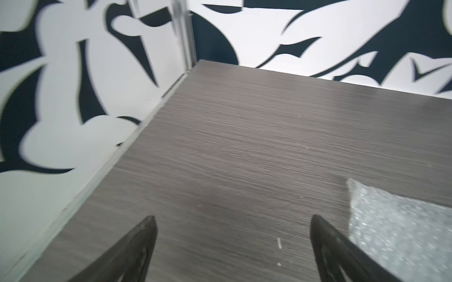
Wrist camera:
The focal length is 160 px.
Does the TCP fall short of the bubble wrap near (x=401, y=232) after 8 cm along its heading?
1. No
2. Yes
1. No

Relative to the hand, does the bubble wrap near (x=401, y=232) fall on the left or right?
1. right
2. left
1. right

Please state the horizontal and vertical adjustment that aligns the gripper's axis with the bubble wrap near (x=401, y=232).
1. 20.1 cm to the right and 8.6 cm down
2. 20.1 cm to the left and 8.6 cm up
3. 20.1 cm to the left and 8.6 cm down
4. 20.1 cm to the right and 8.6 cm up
1. 20.1 cm to the right and 8.6 cm down

